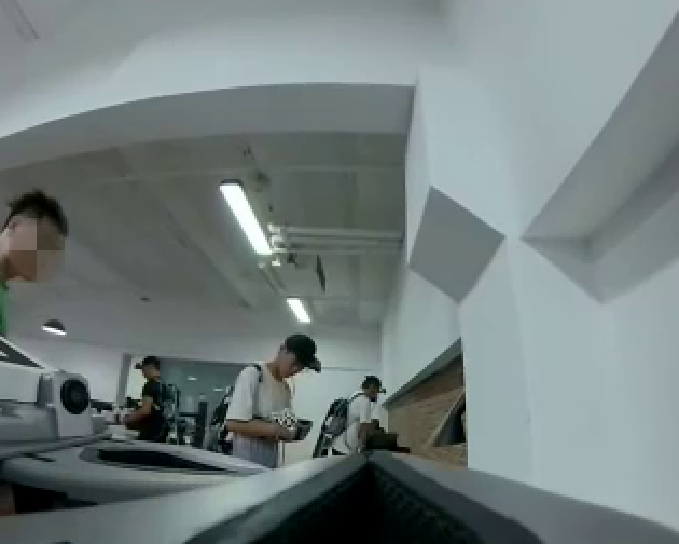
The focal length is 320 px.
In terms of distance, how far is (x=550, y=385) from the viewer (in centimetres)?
48.4

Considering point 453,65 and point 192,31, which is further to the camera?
point 192,31

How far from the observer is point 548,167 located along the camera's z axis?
49.8 cm

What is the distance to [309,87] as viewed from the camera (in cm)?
104.0

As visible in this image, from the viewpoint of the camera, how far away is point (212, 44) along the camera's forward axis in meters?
1.213

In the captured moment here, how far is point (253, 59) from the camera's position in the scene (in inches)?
44.18

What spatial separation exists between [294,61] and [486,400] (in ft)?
4.130

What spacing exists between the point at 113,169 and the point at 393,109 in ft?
9.844

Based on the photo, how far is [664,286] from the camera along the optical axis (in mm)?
371

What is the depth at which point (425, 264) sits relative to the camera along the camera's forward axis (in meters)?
0.960

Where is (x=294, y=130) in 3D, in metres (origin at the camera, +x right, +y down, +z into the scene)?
(-0.178, -0.543, 1.209)

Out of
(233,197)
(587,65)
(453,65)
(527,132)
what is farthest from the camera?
(233,197)

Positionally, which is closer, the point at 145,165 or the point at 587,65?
the point at 587,65

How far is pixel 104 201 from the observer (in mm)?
3277

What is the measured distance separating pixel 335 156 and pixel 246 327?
134.43 inches

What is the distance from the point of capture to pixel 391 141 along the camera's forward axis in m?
2.390

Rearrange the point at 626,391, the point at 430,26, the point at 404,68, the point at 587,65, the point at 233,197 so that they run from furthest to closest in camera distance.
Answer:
the point at 233,197, the point at 430,26, the point at 404,68, the point at 626,391, the point at 587,65

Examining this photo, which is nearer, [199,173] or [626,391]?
[626,391]

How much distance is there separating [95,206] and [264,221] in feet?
6.758

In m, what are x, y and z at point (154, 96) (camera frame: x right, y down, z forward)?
(-0.697, -0.659, 1.076)

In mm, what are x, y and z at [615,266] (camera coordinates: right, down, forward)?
(521, -18, 496)

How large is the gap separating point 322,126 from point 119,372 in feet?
19.062

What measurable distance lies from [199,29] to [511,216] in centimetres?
159.5
